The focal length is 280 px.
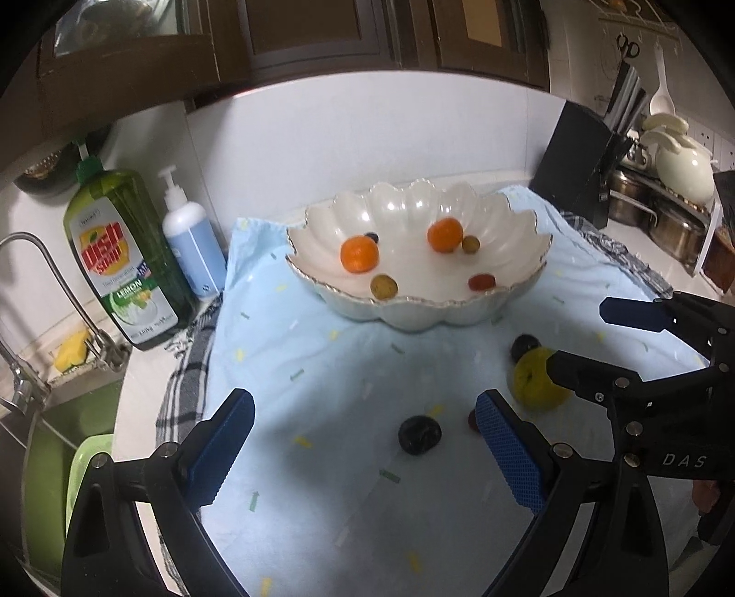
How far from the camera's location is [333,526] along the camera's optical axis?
139 mm

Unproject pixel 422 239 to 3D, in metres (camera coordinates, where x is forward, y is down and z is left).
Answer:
(0.367, -0.097, -0.079)

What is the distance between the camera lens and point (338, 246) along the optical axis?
0.355 metres

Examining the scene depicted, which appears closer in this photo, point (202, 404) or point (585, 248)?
point (202, 404)

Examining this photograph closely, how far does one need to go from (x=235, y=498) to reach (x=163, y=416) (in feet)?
0.388

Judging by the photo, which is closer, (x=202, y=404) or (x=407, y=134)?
(x=202, y=404)

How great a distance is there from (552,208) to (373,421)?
46.9 cm

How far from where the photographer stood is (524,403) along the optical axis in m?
0.175

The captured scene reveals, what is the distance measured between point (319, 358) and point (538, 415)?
0.189 m

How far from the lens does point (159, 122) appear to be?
0.727 feet

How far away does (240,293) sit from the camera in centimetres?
33.2

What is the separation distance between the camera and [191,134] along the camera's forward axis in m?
0.254

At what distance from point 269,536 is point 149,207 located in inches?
13.34

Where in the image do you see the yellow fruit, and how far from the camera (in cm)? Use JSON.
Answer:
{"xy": [533, 384], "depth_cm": 16.5}

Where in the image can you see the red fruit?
[472,419]

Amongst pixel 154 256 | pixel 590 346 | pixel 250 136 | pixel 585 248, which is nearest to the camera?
pixel 590 346

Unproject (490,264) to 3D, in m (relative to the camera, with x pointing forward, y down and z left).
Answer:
(0.307, -0.056, -0.149)

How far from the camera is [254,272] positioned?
36.1 cm

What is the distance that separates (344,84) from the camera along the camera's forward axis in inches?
11.29
